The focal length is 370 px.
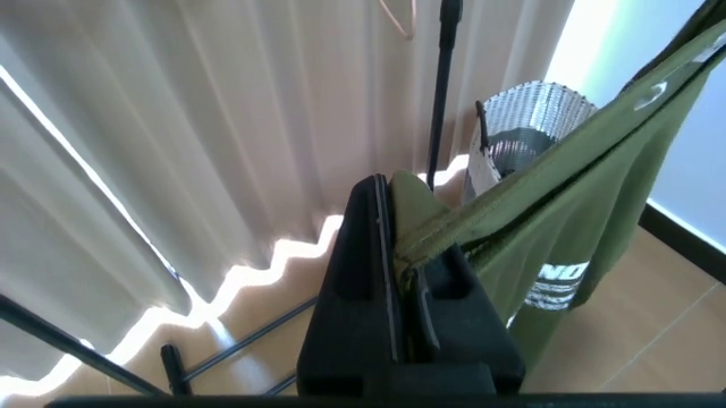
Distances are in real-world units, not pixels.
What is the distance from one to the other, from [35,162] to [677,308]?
1555 millimetres

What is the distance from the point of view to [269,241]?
1088 millimetres

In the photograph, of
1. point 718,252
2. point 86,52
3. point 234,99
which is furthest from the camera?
point 718,252

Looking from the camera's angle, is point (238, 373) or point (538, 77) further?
point (538, 77)

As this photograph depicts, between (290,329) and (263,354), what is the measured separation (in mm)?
95

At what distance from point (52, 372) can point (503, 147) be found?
140.1cm

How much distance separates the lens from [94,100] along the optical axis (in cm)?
63.0

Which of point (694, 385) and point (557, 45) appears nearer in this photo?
point (694, 385)

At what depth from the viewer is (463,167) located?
1.325 m

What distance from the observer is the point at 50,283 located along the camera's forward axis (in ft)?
2.653

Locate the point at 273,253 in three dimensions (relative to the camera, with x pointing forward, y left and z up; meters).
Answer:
(1.137, 0.256, -0.166)

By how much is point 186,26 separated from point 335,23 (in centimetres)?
27.8

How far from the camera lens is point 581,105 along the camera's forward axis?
37.86 inches

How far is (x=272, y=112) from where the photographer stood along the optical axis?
0.789 m

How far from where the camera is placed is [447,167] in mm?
1304

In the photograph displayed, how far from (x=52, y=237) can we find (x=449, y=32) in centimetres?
86.8

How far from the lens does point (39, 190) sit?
27.20 inches

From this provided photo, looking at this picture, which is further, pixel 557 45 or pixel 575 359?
pixel 557 45

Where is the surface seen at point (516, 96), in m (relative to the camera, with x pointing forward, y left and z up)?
(1.011, -0.432, 0.277)

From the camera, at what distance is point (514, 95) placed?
1.005 metres

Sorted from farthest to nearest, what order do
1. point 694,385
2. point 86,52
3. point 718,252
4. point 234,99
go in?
1. point 718,252
2. point 694,385
3. point 234,99
4. point 86,52

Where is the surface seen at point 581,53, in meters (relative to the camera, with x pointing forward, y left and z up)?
(1.181, -0.712, 0.460)

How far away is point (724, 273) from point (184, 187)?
1.539 m
